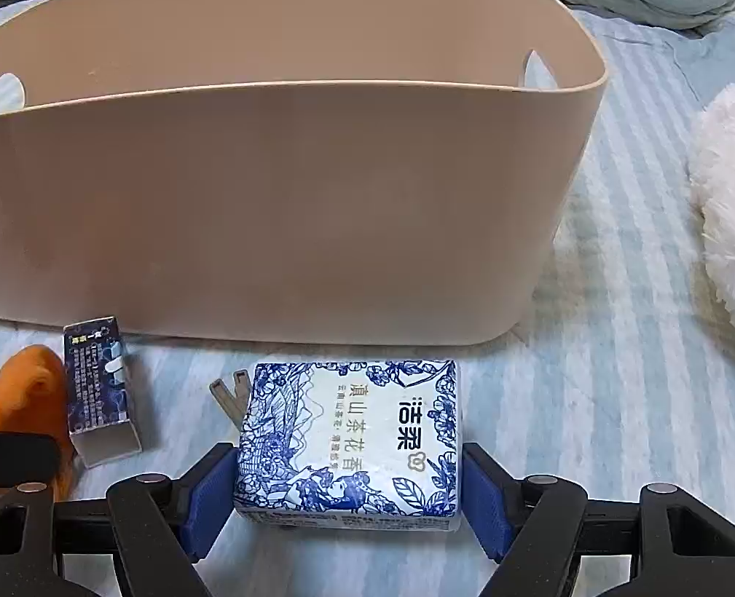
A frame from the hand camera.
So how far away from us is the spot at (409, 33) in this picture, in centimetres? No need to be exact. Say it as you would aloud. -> twenty-nine centimetres
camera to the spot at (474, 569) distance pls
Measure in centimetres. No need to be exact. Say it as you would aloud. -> sixteen centimetres
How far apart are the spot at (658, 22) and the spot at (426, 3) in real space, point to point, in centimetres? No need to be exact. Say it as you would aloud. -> fifty centimetres
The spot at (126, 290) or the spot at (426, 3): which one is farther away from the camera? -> the spot at (426, 3)
